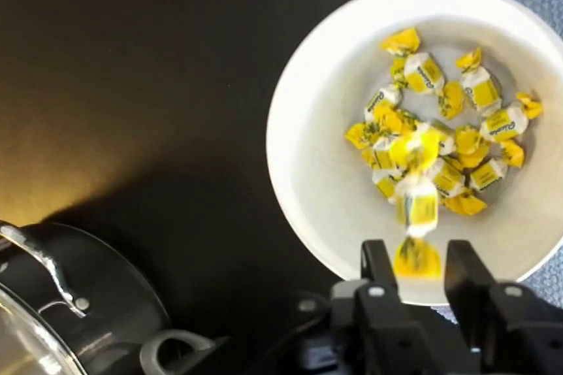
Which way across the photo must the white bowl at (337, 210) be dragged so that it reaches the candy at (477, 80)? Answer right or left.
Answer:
right
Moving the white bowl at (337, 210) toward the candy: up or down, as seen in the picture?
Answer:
up
